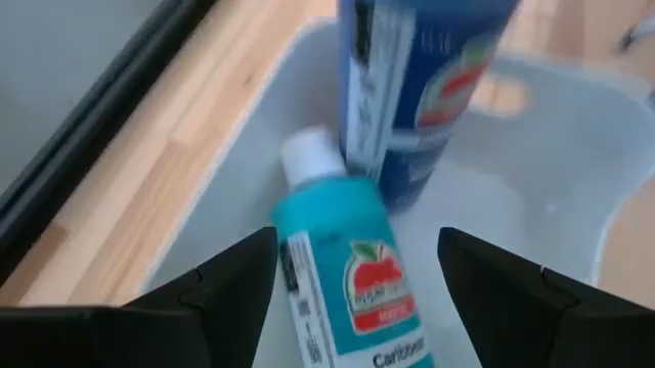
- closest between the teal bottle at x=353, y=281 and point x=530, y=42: The teal bottle at x=353, y=281
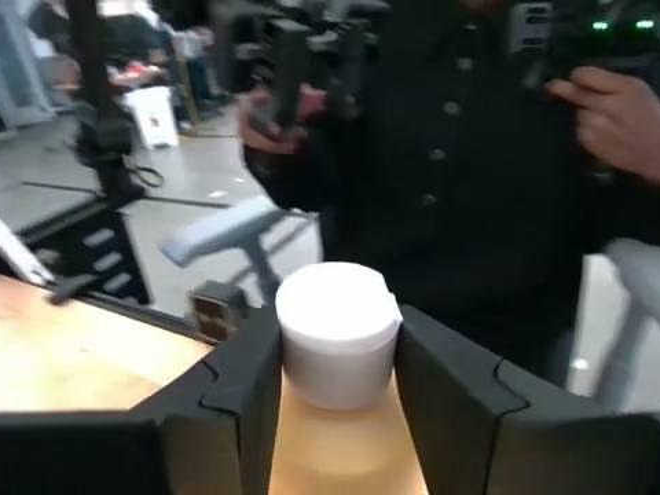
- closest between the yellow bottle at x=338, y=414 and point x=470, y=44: The yellow bottle at x=338, y=414
